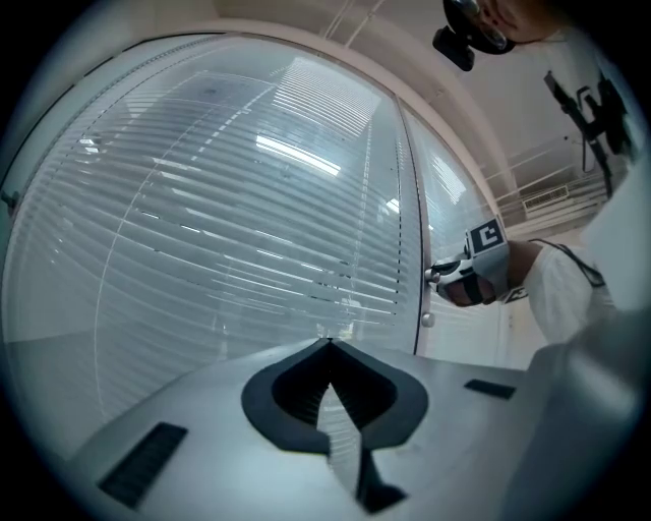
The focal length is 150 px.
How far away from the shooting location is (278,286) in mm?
198

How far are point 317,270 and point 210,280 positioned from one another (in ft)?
0.481

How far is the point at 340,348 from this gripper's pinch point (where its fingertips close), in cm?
2.3

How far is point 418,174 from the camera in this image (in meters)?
0.413

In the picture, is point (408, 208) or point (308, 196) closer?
point (308, 196)

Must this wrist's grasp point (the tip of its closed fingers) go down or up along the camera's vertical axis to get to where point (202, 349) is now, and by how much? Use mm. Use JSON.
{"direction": "down", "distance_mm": 55}

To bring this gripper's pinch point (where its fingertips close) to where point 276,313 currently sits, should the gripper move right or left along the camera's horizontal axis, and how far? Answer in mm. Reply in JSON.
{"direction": "left", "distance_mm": 74}

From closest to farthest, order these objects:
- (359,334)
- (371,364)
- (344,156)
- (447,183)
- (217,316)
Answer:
(371,364) → (217,316) → (359,334) → (344,156) → (447,183)

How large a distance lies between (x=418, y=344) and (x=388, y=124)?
28.81 inches

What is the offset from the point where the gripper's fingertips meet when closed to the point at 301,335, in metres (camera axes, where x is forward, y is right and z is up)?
(0.086, -0.042, -0.048)

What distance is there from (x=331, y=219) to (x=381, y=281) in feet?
0.474

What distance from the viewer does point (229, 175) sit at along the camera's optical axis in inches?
7.70

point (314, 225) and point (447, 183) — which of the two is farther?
point (447, 183)

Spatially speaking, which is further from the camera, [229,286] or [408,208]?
[408,208]

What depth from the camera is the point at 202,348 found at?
0.142 meters

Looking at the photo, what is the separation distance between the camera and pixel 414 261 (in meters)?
0.323

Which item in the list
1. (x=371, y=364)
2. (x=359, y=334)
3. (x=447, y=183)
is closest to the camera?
(x=371, y=364)

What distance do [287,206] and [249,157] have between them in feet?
0.373

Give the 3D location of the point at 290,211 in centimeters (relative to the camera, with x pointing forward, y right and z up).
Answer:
(22.7, -5.6, 7.7)

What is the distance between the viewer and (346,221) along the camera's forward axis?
0.268 meters

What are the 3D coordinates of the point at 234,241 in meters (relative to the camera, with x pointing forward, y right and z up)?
(0.185, -0.122, 0.025)

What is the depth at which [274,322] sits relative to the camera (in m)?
0.186

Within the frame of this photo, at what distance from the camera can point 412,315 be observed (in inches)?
11.26

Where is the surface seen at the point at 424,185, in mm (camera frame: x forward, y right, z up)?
(405, 306, 235)

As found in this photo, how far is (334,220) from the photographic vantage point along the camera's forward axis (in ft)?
0.845

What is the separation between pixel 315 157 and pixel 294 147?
47 millimetres

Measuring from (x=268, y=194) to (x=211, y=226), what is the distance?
9.5 cm
